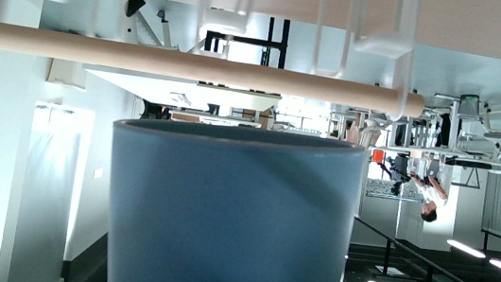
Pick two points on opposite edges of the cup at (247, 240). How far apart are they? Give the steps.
Physical size ≈ 6.6 cm
Edges: (108, 234), (348, 246)
Size in pixels = sqrt((348 - 108)^2 + (246 - 234)^2) = 240 px
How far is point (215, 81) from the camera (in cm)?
20.3
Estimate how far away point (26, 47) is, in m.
0.195
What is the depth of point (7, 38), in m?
0.192
